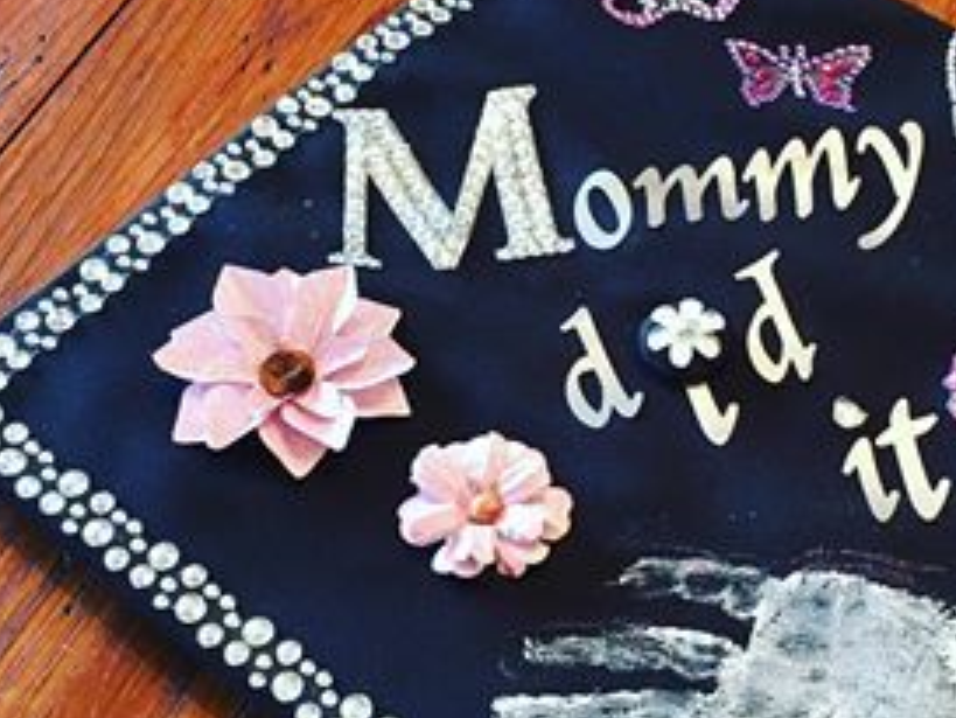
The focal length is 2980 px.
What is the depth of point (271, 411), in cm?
64.1
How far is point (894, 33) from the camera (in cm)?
71.7
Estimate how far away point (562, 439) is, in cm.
64.5
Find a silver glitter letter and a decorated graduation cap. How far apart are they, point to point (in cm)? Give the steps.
Silver glitter letter: pixel (425, 201), depth ≈ 68.0 cm
Decorated graduation cap: pixel (695, 453), depth ≈ 64.5 cm
Offset across the image ≈ 8.4 cm
Depth offset = 68.0 - 64.5 = 3.5 cm
Distance = √(offset across the image² + depth offset²) = √(8.4² + 3.5²) = 9.1 cm
